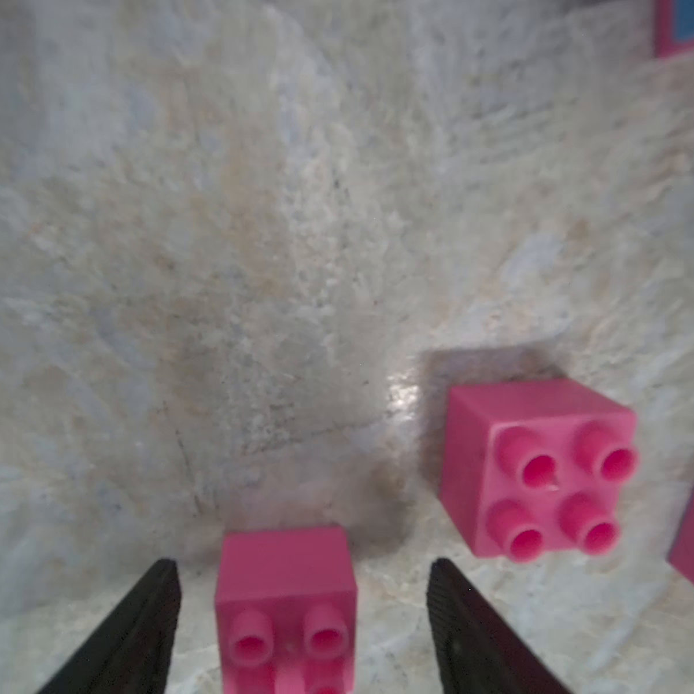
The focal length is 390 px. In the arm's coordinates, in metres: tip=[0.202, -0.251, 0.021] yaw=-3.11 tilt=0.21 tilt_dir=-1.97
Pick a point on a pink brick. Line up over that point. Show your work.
Pink brick: at (286, 606)
Going straight down, the gripper lands at: (305, 573)
Gap right in the image ≈ -0.005 m
Gap up in the image ≈ 0.002 m
Image right, in the arm's axes = (cos(yaw), sin(yaw)) = (cos(-3.11), sin(-3.11)) = (-1.000, -0.032)
Image up, in the arm's axes = (-sin(yaw), cos(yaw)) = (0.032, -1.000)
Move = gap right * image right + gap up * image up = -0.005 * (-1.000, -0.032) + 0.002 * (0.032, -1.000) = (0.005, -0.002) m
New position = tip + move = (0.202, -0.251) + (0.005, -0.002) = (0.207, -0.253) m
Distance to move = sqrt(0.005^2 + (-0.002)^2) = 0.005 m
Already lined up (within 0.02 m)? 0.005 < 0.02, so yes
